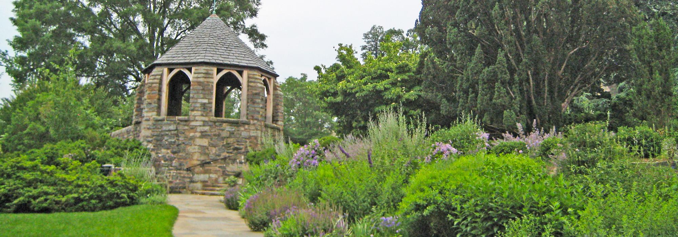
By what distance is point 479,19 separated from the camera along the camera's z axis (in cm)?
1598

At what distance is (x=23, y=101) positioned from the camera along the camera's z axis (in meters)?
15.9

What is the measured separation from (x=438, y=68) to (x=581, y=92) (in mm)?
5271

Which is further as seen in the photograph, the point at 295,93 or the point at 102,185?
the point at 295,93

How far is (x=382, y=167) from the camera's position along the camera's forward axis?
608 cm

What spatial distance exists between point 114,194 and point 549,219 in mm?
6565

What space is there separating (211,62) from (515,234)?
11.7 metres

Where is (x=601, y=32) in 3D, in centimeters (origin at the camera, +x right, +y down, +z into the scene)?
(859, -282, 1514)

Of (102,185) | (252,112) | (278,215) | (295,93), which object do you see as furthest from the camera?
(295,93)

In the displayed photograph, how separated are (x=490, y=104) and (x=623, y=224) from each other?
37.0 ft

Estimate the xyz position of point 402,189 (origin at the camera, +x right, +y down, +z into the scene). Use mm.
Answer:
(727, 817, 5332)

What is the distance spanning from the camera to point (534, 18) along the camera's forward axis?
15.2 meters

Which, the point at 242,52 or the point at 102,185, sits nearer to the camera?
the point at 102,185

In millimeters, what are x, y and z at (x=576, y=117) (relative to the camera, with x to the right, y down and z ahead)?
(7807, -28, 15258)

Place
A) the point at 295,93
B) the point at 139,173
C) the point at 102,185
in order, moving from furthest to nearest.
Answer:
the point at 295,93, the point at 139,173, the point at 102,185

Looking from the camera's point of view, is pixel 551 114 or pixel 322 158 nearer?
pixel 322 158

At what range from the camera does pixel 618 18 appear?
1490cm

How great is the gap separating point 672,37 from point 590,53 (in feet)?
9.91

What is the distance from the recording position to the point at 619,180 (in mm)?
4668

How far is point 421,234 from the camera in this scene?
4691 millimetres

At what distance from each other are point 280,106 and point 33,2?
15.6 meters

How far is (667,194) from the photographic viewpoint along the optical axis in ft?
13.8

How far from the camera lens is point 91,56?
72.1 ft
